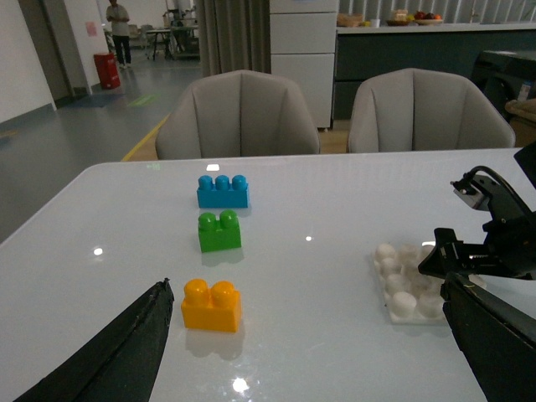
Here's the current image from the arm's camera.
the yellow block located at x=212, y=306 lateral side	left
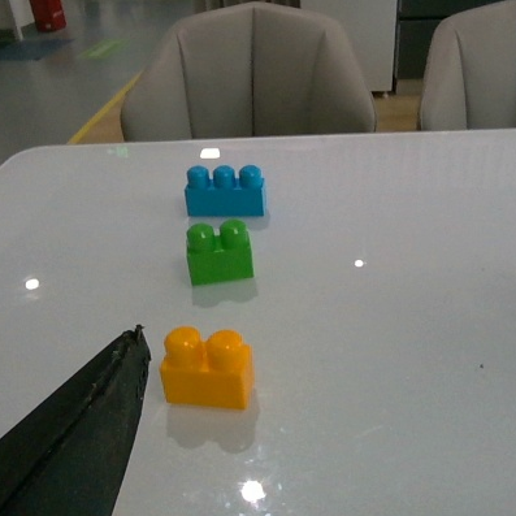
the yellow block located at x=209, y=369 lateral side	left
